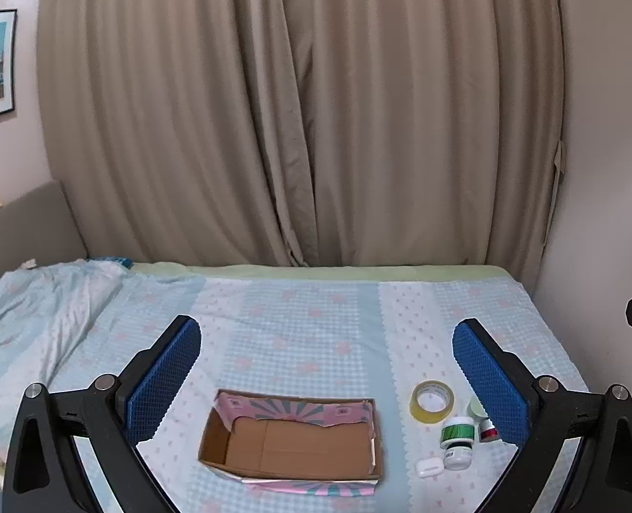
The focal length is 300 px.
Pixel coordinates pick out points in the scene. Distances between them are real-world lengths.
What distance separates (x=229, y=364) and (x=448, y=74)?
3.282 ft

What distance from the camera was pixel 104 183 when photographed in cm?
92.3

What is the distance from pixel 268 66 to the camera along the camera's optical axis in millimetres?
732

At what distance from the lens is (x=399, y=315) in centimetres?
87.3

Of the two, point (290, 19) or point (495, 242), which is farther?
point (495, 242)

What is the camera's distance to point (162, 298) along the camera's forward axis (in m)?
0.998

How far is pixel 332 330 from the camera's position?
33.86 inches

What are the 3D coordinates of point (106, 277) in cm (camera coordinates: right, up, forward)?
(-84.2, -9.5, 98.8)

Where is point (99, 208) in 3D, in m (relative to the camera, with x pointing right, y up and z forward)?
(-0.915, 0.185, 1.012)

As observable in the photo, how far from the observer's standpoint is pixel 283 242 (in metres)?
0.988

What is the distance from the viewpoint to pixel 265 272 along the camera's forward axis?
1072mm

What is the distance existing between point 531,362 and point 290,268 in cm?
84.2

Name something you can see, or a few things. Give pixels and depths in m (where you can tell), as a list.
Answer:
- grey padded headboard [11,228]
- bed [309,326]: 0.879 m
- crumpled duvet [30,321]

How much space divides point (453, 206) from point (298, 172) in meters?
0.502

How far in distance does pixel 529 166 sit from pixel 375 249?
0.611 metres

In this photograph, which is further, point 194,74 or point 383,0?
point 194,74

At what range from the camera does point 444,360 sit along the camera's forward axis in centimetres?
71.5
